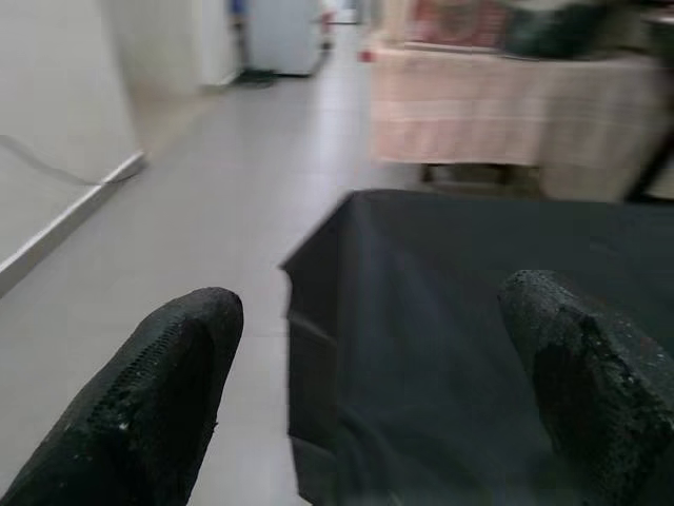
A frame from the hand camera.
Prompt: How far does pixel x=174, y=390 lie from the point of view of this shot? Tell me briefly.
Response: 6.9 centimeters or so.

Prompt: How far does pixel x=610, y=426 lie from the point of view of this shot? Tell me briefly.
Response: 6.4 centimeters or so.

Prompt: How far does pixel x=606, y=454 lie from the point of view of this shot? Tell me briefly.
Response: 6.6 centimeters or so.

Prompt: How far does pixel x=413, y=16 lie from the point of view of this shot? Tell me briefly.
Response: 70.8 centimeters or so.

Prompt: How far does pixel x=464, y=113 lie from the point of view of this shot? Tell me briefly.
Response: 75.1 centimeters or so.

